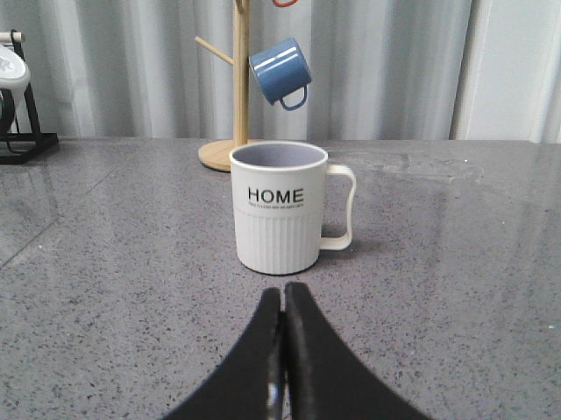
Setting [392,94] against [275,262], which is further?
[392,94]

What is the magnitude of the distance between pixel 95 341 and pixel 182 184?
296mm

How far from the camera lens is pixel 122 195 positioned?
52.7cm

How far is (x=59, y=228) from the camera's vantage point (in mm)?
443

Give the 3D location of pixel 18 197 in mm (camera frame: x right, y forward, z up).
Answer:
(-308, 517, 3)

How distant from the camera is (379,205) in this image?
509 millimetres

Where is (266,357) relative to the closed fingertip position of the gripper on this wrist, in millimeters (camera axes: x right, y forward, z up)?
(-5, -37, 3)

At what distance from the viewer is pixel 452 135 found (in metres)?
0.812

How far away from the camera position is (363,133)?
816 millimetres

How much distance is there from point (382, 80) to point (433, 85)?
0.296 feet

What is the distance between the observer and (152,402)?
0.812 feet

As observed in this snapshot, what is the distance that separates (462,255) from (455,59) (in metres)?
0.477

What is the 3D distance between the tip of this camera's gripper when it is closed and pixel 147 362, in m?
0.193

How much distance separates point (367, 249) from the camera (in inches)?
16.24

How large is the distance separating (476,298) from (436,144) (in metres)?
0.459

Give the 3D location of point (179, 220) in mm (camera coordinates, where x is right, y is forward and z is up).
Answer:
(-106, 462, -23)

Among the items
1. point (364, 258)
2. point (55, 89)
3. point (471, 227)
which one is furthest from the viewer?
point (55, 89)

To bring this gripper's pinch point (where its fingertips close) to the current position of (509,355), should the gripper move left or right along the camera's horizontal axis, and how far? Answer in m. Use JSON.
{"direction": "right", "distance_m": 0.149}

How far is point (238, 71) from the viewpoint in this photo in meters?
0.609

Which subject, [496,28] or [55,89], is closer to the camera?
[496,28]

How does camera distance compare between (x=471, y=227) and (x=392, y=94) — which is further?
(x=392, y=94)

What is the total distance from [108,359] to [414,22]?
69.5 centimetres

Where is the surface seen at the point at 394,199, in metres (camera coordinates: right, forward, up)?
(0.141, 0.526, 0.001)

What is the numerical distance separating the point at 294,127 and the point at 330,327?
2.449 feet

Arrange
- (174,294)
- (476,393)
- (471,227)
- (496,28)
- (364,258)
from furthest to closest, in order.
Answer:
(496,28) → (471,227) → (364,258) → (174,294) → (476,393)

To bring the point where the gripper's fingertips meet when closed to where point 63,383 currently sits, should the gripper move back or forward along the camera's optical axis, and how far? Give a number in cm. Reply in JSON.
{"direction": "forward", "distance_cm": 14.2}

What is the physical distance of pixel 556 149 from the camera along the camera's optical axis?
735 mm
